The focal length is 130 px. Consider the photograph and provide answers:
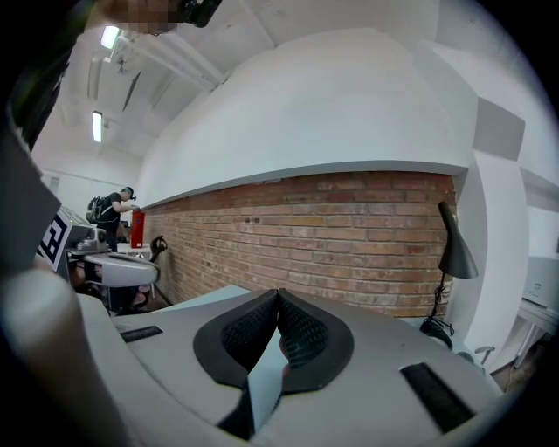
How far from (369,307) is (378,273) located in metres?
0.17

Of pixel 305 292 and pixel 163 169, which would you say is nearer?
pixel 305 292

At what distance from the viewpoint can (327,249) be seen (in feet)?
1.96

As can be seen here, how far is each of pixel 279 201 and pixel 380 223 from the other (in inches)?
20.22

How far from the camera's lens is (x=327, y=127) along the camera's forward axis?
0.50 meters

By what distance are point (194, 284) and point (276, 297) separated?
1339mm

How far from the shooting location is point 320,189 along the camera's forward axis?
2.078ft

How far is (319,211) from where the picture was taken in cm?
63.0

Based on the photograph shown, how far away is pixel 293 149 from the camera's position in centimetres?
56.4

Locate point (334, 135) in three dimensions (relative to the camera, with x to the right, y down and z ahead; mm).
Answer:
(240, -368, 483)

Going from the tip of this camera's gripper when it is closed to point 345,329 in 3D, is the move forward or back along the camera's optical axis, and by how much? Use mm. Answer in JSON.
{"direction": "back", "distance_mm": 52}

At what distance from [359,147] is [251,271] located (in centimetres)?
85.0

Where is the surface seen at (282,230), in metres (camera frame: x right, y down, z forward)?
(0.020, 0.050, 0.709)

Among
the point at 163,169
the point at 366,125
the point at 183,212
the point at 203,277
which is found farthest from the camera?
the point at 163,169

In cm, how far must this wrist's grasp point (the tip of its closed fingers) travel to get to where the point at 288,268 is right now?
60.1

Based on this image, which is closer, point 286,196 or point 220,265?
point 286,196

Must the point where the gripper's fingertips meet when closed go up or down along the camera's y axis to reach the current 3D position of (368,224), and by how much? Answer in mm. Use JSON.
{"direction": "up", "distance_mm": 39}

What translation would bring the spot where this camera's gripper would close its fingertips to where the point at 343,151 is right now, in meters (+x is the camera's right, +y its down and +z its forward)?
(0.268, -0.335, 0.358)

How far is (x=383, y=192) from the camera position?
500 millimetres

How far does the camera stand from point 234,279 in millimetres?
830

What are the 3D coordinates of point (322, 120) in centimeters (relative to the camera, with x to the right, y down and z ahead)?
(20.5, -47.4, 51.1)

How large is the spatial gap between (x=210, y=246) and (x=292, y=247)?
685 millimetres

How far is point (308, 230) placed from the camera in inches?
25.38

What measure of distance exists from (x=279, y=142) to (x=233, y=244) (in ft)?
2.22

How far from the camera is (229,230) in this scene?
88.9 centimetres

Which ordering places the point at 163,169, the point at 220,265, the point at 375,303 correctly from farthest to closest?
1. the point at 163,169
2. the point at 220,265
3. the point at 375,303

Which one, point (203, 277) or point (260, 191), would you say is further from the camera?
point (203, 277)
